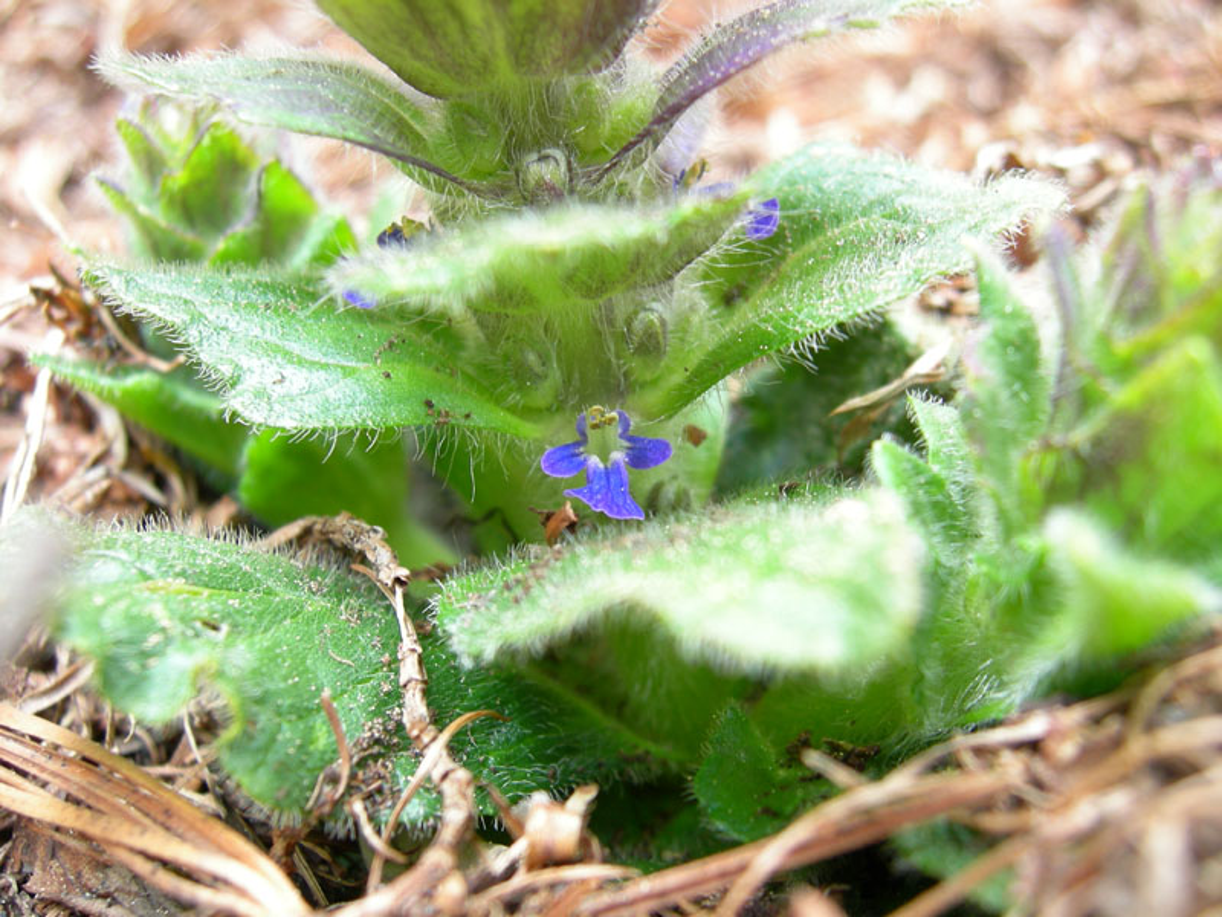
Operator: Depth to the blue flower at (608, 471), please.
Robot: Approximately 12.9 cm.
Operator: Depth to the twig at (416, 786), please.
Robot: Approximately 11.9 cm.
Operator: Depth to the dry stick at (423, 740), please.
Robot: Approximately 12.3 cm.
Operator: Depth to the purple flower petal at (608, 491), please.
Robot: Approximately 12.7 cm.
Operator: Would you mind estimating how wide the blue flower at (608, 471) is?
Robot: Approximately 1.0 cm.
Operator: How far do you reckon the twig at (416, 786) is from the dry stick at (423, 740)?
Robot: Approximately 0.5 cm.
